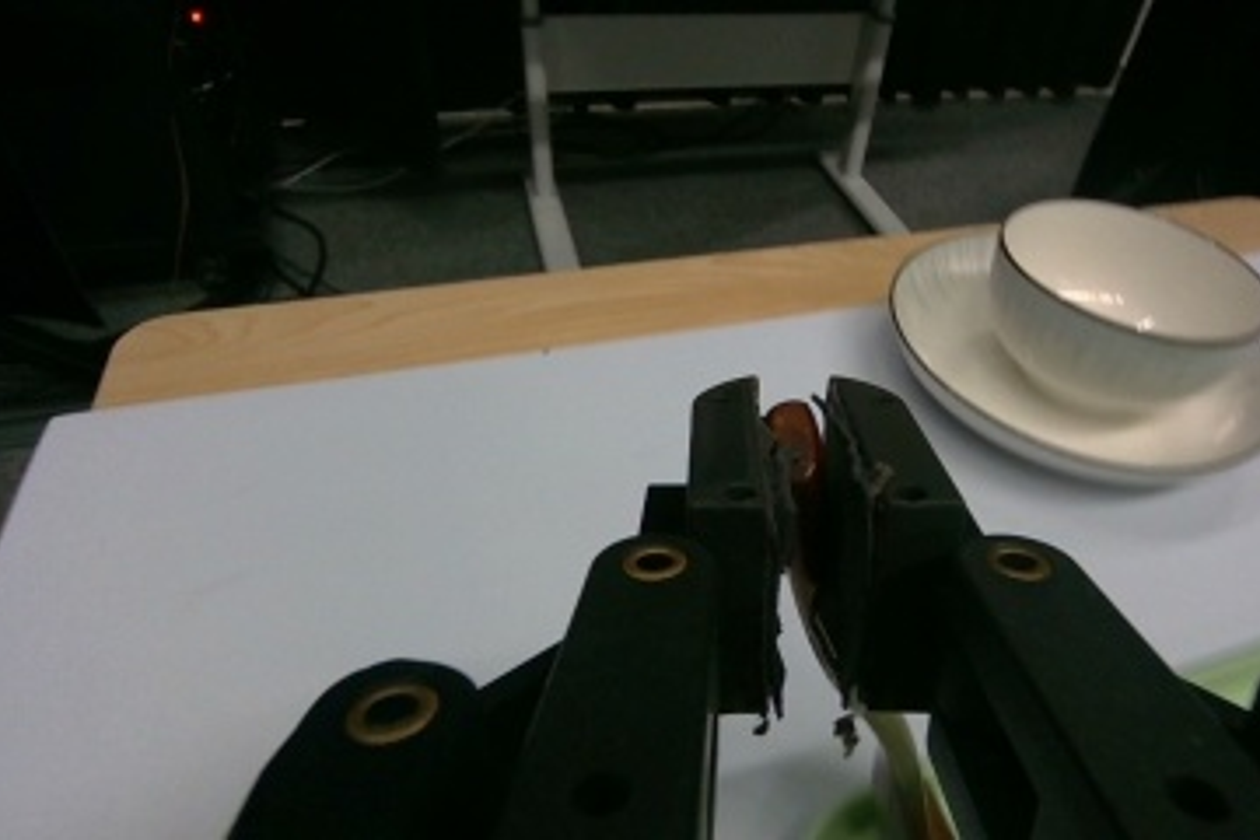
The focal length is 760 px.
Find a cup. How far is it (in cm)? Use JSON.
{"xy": [1170, 306], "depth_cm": 35.0}
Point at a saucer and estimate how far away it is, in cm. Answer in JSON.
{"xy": [1167, 446], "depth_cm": 32.4}
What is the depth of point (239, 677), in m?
0.23
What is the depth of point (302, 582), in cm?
25.9
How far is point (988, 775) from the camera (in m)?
0.07
